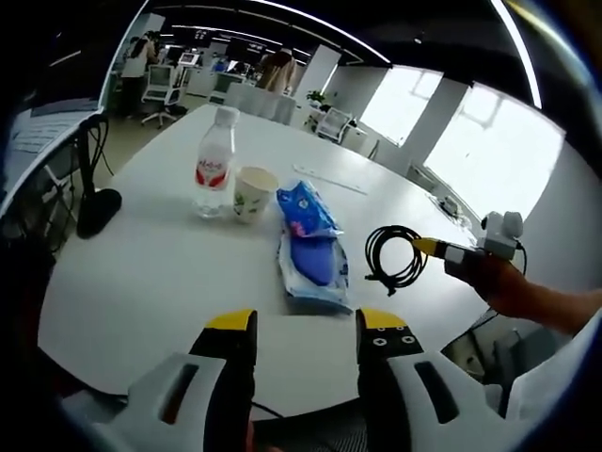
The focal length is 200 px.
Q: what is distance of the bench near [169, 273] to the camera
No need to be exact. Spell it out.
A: Twenty centimetres.
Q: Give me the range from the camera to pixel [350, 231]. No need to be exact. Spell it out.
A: Forty-six centimetres.
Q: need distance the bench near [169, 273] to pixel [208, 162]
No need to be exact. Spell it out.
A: Fifteen centimetres.
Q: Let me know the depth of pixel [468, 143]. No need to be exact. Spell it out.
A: One hundred ninety centimetres.
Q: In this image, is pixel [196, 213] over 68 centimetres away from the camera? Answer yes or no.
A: No.
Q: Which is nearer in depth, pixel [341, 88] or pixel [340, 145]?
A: Pixel [340, 145].
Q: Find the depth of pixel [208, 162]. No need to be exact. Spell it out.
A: Twenty-three centimetres.
